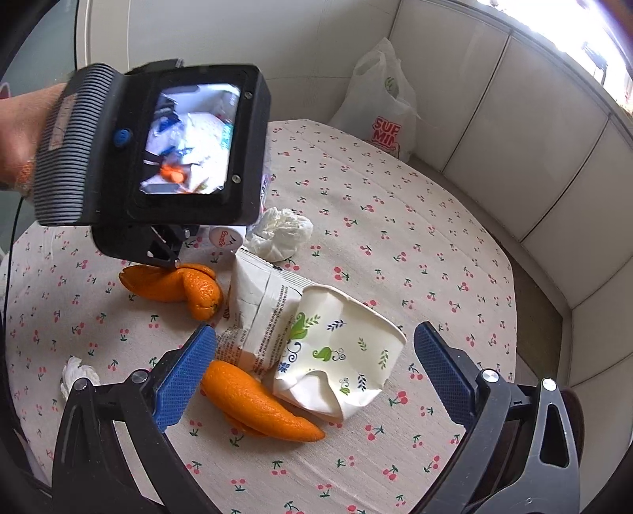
**Relative to pixel (x=380, y=424), how far back does pixel (x=306, y=180) sit? (Unit: cm) A rough figure will do. Just the number.**
15

**What depth would a depth sensor at the camera report for pixel (x=189, y=205)? (Unit: cm) A rough figure will do. Just the number.**
10

**Tell me the distance between the camera and pixel (x=192, y=284). (Unit: cm) A rough figure will do. Just the number.**
17

**What depth does the camera see pixel (x=369, y=378) at? (Unit: cm) A rough figure will do. Just the number.**
15

**How far is pixel (x=192, y=284) located from pixel (x=380, y=424)? (Unit: cm) A rough figure will do. Just the number.**
18

**From where this photo was taken, how far away is pixel (x=273, y=244)? (Unit: cm) A rough figure will do. Just the number.**
21

**I'd like the distance from the camera to pixel (x=342, y=338). (Unit: cm) A rough figure will do. Just the number.**
16

